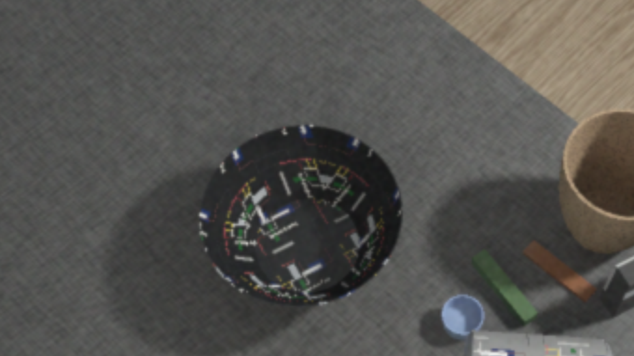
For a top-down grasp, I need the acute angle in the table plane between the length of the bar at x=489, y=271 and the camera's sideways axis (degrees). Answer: 56°
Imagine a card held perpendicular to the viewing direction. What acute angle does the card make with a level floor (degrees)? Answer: 29°
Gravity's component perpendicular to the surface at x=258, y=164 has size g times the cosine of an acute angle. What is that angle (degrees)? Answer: 61°
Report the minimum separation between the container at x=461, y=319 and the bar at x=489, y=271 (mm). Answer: 22 mm
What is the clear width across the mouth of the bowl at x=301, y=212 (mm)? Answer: 161 mm
